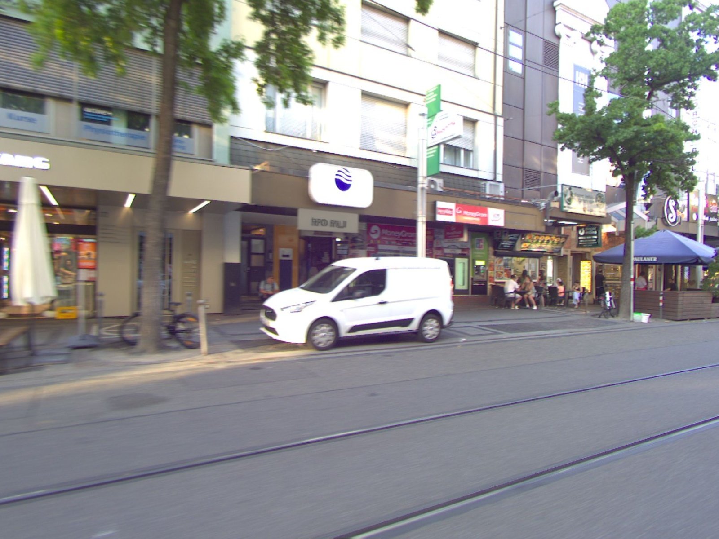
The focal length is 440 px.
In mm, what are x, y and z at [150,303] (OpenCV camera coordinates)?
(-3800, 598, 7937)

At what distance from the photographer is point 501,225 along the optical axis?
1714 centimetres

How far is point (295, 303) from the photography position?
28.1ft

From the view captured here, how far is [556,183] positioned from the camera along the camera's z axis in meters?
20.7

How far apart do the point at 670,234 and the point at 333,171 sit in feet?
48.5

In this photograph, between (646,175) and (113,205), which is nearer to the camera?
(113,205)

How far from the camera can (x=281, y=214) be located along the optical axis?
568 inches

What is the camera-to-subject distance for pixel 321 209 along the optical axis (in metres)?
12.3

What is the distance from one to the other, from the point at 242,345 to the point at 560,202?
1355cm

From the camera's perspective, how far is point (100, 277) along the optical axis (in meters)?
11.1

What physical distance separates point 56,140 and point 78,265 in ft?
11.5

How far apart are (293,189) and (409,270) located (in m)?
3.75

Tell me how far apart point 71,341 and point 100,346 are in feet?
1.60

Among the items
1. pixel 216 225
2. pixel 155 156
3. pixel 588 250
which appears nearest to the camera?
pixel 155 156

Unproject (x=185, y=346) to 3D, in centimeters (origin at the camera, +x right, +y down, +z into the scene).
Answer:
(-333, 142, 835)

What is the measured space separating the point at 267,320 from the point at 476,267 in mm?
11731

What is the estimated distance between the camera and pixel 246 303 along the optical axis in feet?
43.6

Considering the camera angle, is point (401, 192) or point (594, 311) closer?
point (401, 192)

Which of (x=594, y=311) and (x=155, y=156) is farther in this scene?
(x=594, y=311)

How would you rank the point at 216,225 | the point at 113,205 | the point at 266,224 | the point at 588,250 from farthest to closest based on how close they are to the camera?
the point at 588,250 > the point at 266,224 > the point at 216,225 > the point at 113,205

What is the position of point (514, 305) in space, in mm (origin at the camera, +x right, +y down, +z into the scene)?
(5987, 1349, 17274)

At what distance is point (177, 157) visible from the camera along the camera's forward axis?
9.74 m

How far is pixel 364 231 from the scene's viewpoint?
15395 millimetres
